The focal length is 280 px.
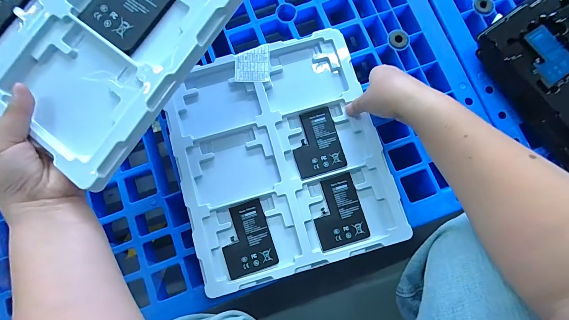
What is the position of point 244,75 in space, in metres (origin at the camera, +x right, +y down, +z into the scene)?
(-0.059, -0.122, 0.411)

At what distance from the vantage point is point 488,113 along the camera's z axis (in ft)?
1.366

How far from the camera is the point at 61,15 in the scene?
255 millimetres

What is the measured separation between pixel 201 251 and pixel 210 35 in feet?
0.878

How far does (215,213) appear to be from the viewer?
15.24 inches

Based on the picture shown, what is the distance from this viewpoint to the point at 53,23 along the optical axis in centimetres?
25.8

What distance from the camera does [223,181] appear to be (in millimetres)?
397

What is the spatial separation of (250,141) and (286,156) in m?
0.057

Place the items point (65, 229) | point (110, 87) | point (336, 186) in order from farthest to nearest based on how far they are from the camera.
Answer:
point (336, 186) > point (110, 87) > point (65, 229)

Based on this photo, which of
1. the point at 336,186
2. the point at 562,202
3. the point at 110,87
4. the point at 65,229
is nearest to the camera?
the point at 562,202

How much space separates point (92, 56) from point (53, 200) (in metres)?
0.131

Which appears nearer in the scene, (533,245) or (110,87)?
(533,245)

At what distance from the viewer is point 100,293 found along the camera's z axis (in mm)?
209

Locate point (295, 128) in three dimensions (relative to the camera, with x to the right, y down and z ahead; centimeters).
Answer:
(1.6, -4.6, 40.6)

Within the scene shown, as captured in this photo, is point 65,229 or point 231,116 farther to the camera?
point 231,116

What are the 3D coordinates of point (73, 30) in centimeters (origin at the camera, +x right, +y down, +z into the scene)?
(-19.3, -11.9, 25.9)

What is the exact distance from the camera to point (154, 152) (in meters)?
0.427

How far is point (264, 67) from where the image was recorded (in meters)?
0.413

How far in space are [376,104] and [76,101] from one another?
11.71 inches

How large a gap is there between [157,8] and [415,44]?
38.4 centimetres

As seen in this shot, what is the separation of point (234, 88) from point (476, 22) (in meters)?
0.396

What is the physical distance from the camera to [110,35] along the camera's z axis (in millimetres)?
254

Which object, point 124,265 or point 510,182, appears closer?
point 510,182
